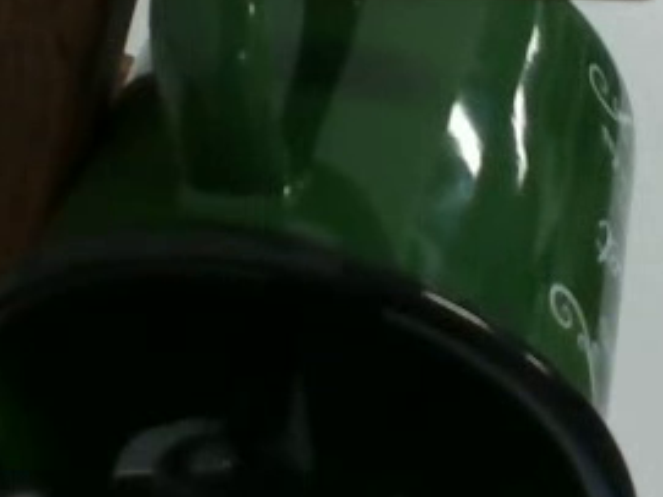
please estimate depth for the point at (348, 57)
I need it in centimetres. 18.8
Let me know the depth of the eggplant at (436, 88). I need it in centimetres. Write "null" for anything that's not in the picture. null
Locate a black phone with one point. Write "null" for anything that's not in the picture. null
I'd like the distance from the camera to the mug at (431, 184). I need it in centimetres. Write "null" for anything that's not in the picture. 17.7
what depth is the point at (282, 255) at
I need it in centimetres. 16.5
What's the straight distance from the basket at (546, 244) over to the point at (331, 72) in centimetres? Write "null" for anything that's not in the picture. null
